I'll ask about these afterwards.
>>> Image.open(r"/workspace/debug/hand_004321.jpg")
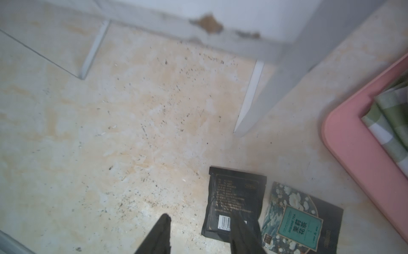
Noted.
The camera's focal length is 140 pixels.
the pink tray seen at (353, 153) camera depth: 182 millimeters.
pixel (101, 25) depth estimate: 257 millimeters.
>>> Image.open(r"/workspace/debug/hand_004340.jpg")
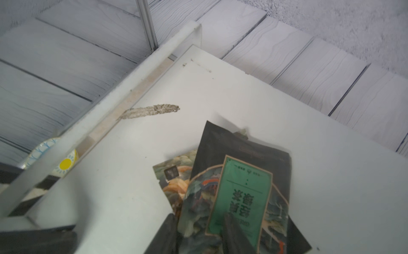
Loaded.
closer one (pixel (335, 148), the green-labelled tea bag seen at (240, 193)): The green-labelled tea bag seen at (240, 193).
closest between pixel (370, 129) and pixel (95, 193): Pixel (95, 193).
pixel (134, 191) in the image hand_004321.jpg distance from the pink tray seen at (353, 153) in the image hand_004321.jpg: 298 millimeters.
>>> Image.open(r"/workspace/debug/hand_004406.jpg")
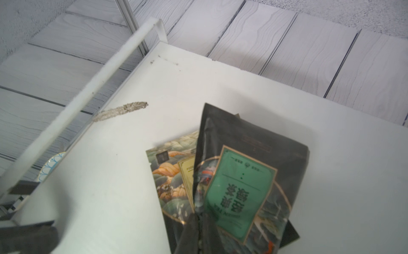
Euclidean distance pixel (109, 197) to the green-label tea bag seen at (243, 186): 101 millimeters.
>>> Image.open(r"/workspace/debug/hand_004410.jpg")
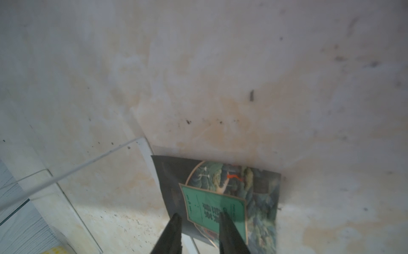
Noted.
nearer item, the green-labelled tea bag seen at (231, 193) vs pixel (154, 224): The green-labelled tea bag seen at (231, 193).
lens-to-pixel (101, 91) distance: 123 millimeters.
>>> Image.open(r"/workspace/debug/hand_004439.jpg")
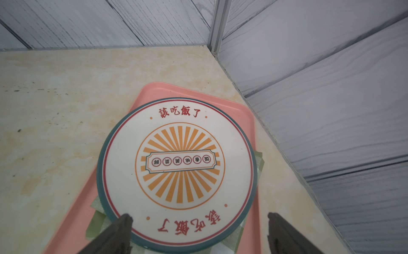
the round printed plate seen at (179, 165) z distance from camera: 187 millimeters.
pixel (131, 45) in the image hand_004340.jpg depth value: 549 millimeters.
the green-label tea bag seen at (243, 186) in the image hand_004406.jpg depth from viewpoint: 102 millimeters.
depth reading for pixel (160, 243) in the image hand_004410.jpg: 66 millimeters.
